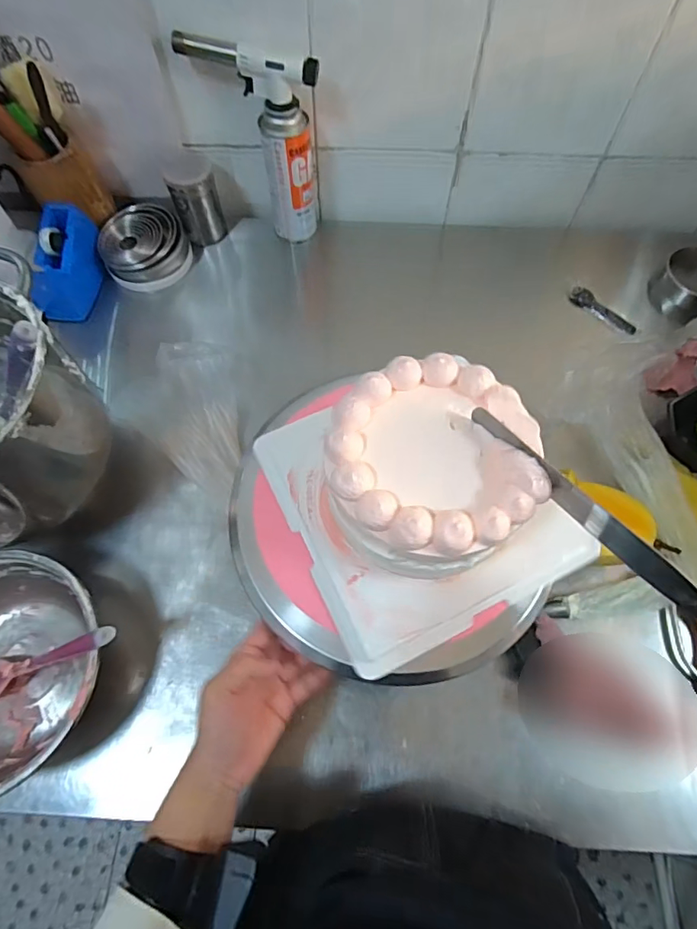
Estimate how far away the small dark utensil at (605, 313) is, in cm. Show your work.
Edge pixels: (570, 291), (636, 329)
Actual span ≈ 10.9 cm
Span in pixels = √((636 - 570)² + (329 - 291)²) = 76 px
Focal length ≈ 490 px
Distance from the camera = focal length × actual span / span in pixels = 490 × 10.9 / 76 = 70.3 cm
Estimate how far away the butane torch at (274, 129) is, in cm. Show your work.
Edge pixels: (179, 31), (300, 242)
Actual span ≈ 33.0 cm
Span in pixels = √((300 - 179)² + (242 - 31)²) = 243 px
Distance from the camera = focal length × actual span / span in pixels = 490 × 33.0 / 243 = 66.5 cm
